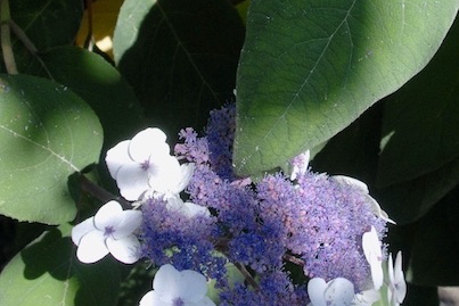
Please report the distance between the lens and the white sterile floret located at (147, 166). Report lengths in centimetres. 56.7 cm from the camera.
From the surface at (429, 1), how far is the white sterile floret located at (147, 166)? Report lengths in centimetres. They're about 12.8 cm apart.
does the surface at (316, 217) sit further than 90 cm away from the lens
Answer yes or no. No
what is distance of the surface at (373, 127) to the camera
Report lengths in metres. Looks like 0.749 m.
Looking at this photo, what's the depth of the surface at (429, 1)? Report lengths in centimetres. It's 54.6 cm away.
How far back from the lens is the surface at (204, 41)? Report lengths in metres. Roughly 0.717 m from the viewpoint.
